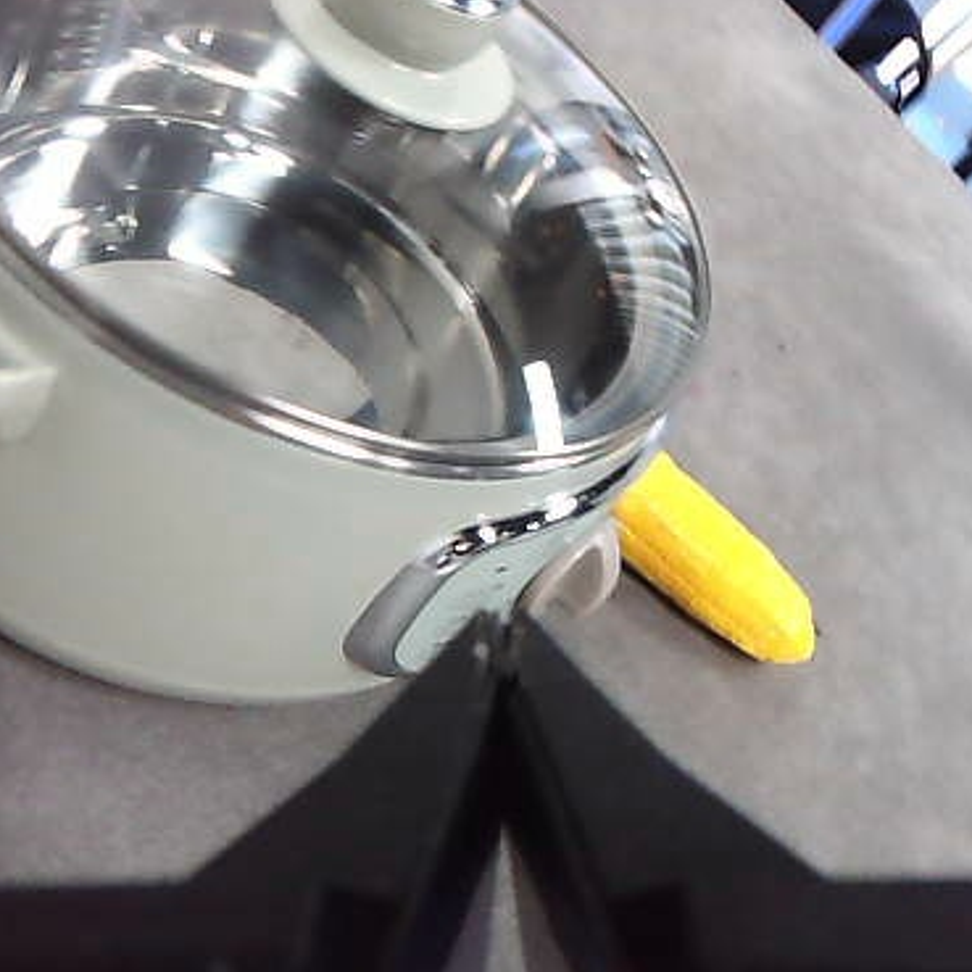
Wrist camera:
How far does the hand need to go straight ahead to be even with the yellow corn?

around 30.1 centimetres

Along the gripper's axis, how far is the pot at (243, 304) ahead of the jaws?

around 32.9 centimetres

Side offset from my fingertips to the yellow corn?

7.2 centimetres right

Does the pot lie left or right of the jaws?

left

